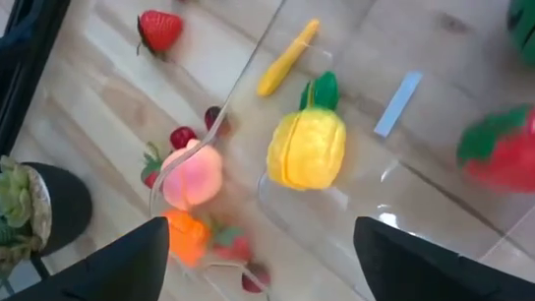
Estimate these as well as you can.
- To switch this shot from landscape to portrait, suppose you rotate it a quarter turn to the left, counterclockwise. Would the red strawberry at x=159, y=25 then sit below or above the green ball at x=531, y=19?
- Below.
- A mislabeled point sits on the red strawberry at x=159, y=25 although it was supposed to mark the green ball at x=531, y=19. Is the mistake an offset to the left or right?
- Left.
